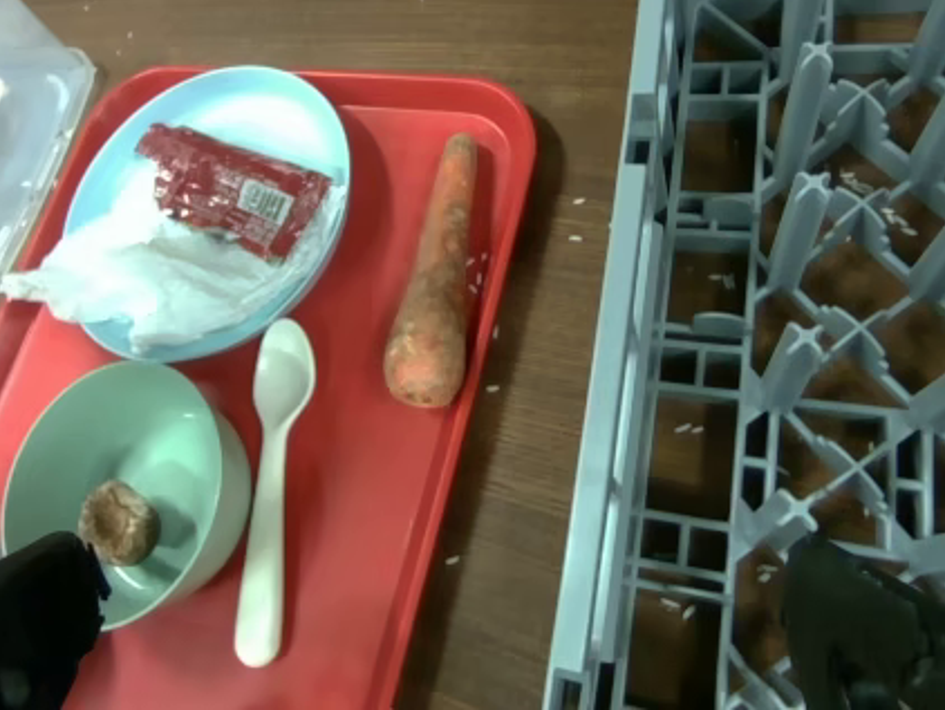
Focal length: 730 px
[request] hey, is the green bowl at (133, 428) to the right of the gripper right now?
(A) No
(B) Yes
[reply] (A)
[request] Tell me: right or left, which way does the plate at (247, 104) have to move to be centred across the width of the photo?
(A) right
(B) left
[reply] (A)
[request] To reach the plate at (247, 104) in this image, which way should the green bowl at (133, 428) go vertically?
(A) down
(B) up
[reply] (B)
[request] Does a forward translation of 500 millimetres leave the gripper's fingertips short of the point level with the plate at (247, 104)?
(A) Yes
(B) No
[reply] (B)
